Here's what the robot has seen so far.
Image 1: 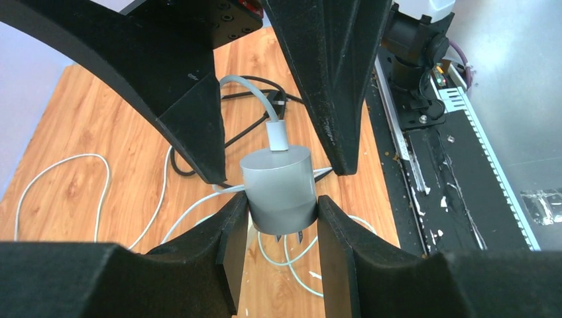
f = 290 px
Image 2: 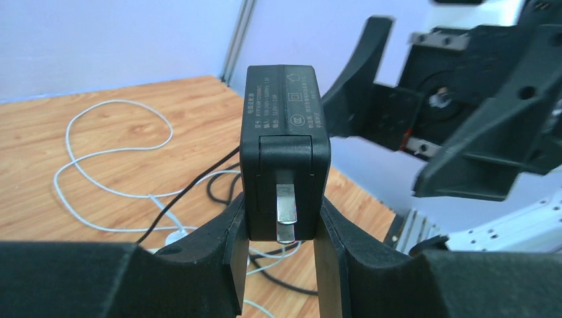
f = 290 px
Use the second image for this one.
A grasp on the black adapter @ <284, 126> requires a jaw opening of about 29 millimeters.
